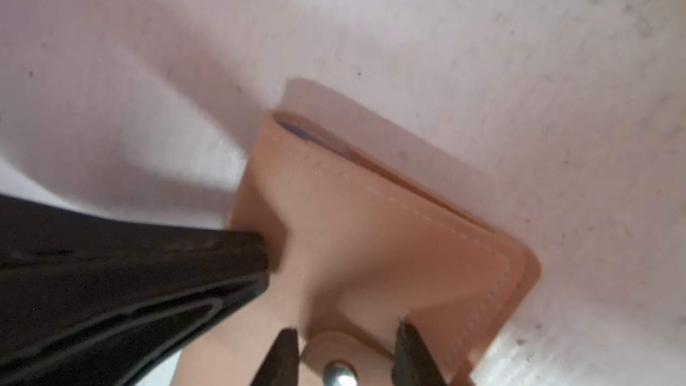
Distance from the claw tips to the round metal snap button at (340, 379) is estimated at 1.0 cm.
